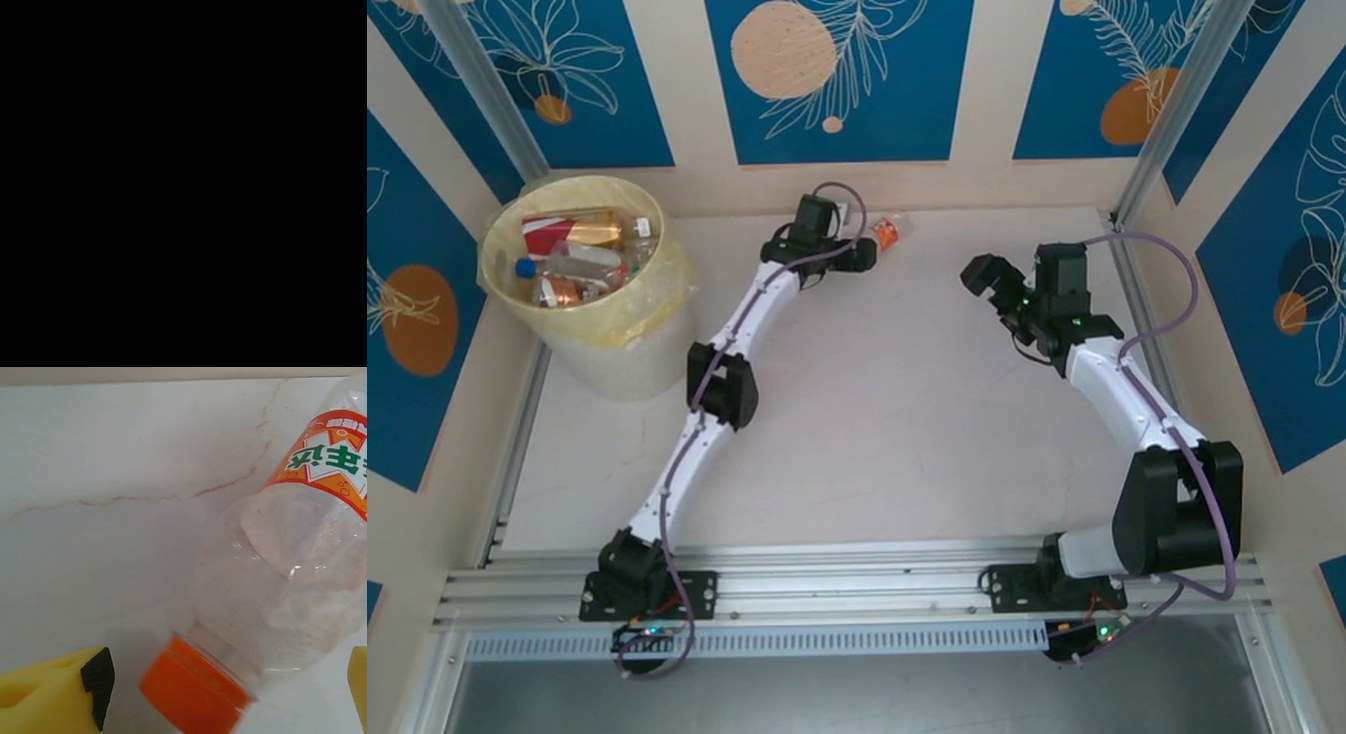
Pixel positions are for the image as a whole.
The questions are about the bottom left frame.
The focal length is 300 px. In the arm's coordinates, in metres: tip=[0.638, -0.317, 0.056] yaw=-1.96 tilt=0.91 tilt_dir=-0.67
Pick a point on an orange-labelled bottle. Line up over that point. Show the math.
Orange-labelled bottle: at (316, 559)
Where the gripper would land: (230, 662)
Error right in the image ≈ 0.017 m
Error up in the image ≈ 0.027 m
Image right, in the arm's axes = (cos(yaw), sin(yaw)) = (cos(-1.96), sin(-1.96)) = (-0.379, -0.925)
Image up, in the arm's axes = (-sin(yaw), cos(yaw)) = (0.925, -0.379)
Move = error right * image right + error up * image up = 0.017 * (-0.379, -0.925) + 0.027 * (0.925, -0.379) = (0.019, -0.026) m
Target = tip + move = (0.638, -0.317) + (0.019, -0.026) = (0.657, -0.343) m
Distance to move = sqrt(0.019^2 + (-0.026)^2) = 0.032 m
Lined up before moving (within 0.02 m)? 0.032 >= 0.02, so no
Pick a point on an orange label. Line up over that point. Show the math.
Orange label: at (355, 474)
Where the gripper would land: (230, 662)
Error right in the image ≈ 0.031 m
Error up in the image ≈ 0.054 m
Image right, in the arm's axes = (cos(yaw), sin(yaw)) = (cos(-1.96), sin(-1.96)) = (-0.379, -0.925)
Image up, in the arm's axes = (-sin(yaw), cos(yaw)) = (0.925, -0.379)
Move = error right * image right + error up * image up = 0.031 * (-0.379, -0.925) + 0.054 * (0.925, -0.379) = (0.038, -0.049) m
Target = tip + move = (0.638, -0.317) + (0.038, -0.049) = (0.676, -0.366) m
Distance to move = sqrt(0.038^2 + (-0.049)^2) = 0.062 m
Lined up before moving (within 0.02 m)? 0.062 >= 0.02, so no
